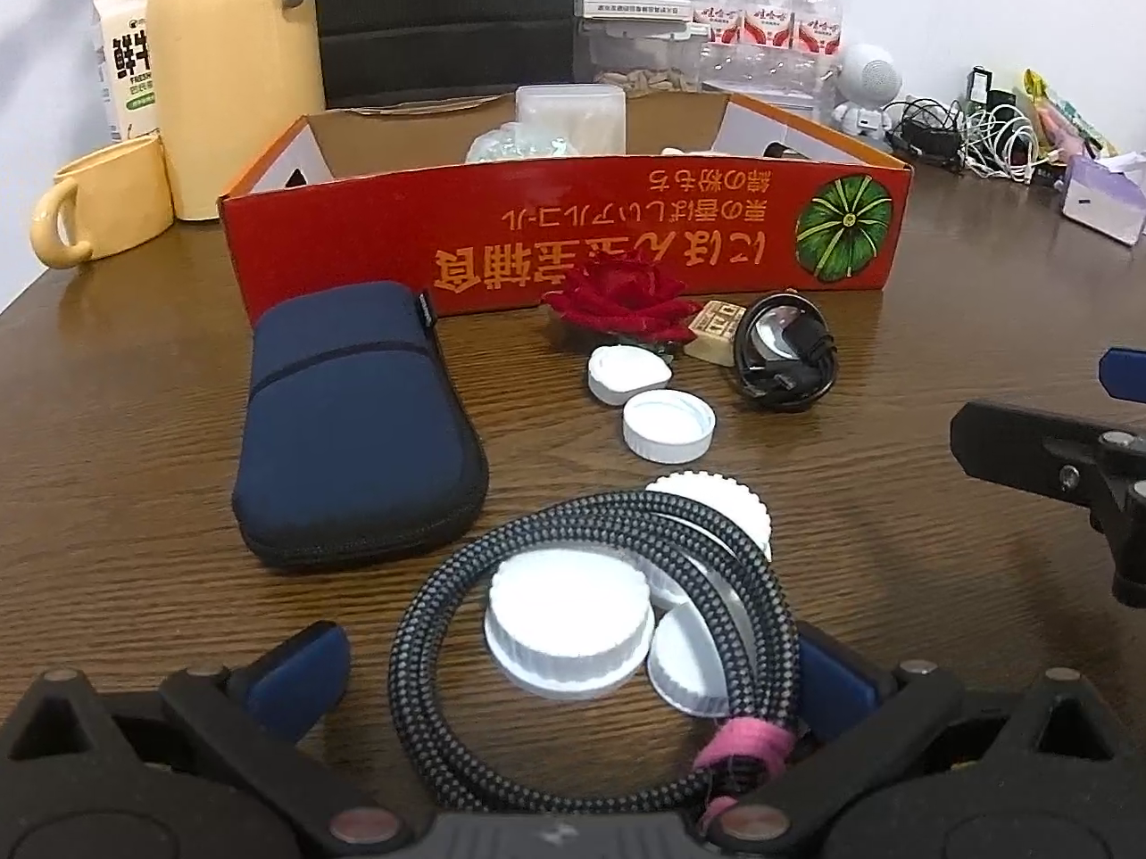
Need to know how long the red artificial rose at (608, 295) is before moving on. Give it in metres. No need to be exact. Digits only.
Answer: 0.05
Say the depth of the red artificial rose at (608, 295). Give it in metres. No need to be exact. Digits only.
Answer: 0.25
Camera-to-navy blue zippered fabric pouch at (360, 460) range, in metres? No need to be exact. Digits only.
Answer: 0.17
